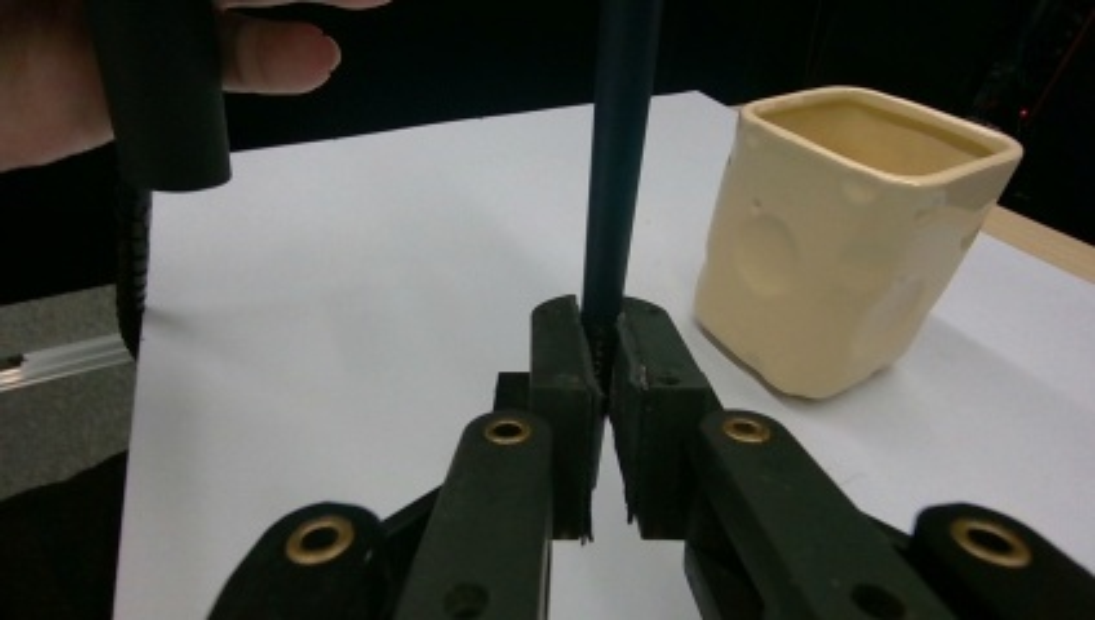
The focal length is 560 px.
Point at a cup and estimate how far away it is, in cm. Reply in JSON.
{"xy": [863, 176], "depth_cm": 18.0}
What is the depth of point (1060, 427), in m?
0.240
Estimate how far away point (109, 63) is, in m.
0.124
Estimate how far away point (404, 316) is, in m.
0.287
